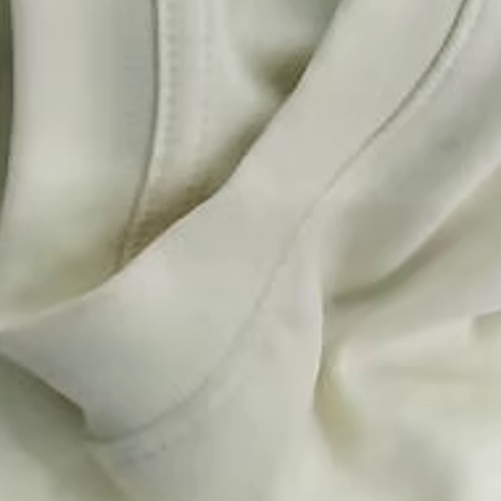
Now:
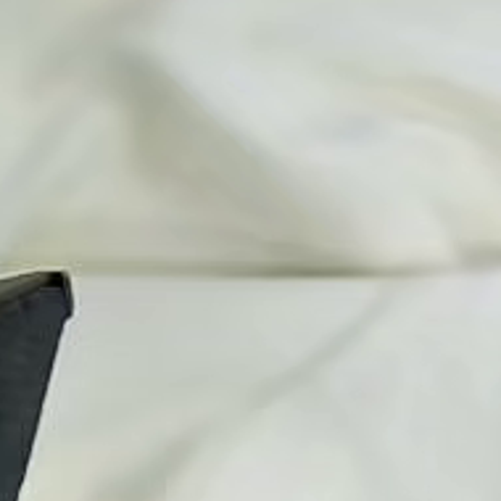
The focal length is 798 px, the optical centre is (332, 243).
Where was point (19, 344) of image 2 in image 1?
on the gripper
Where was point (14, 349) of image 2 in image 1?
on the gripper
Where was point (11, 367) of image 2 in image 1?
on the gripper
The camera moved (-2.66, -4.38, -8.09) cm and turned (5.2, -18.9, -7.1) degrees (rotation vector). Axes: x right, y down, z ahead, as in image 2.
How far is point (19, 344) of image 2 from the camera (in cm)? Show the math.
Same point in image 1: it moves with the camera, so can't triangulate
Depth ≈ 8.9 cm
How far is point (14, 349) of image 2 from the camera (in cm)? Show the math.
Same point in image 1: it moves with the camera, so can't triangulate
Depth ≈ 8.9 cm
